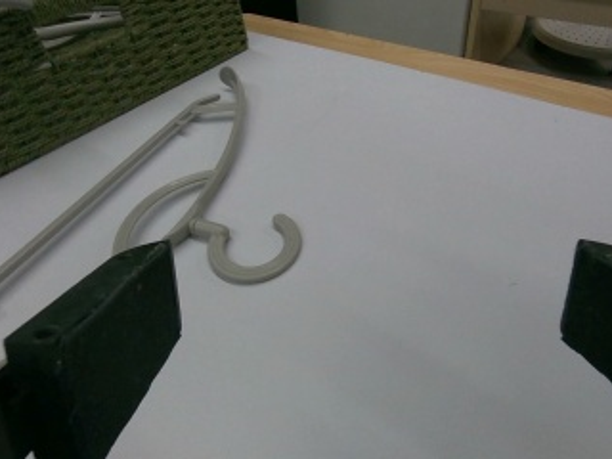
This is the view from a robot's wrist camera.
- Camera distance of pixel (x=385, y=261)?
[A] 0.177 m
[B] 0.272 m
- [B]
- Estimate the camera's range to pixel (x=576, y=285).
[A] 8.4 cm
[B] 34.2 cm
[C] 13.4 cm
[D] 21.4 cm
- [A]
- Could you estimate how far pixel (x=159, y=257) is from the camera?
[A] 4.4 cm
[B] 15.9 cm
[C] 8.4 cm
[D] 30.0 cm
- [C]
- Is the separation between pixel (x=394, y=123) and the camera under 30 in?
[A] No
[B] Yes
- [B]
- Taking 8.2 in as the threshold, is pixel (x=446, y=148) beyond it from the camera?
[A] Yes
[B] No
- [A]
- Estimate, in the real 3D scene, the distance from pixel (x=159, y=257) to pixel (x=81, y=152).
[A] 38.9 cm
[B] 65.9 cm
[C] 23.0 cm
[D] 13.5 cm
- [A]
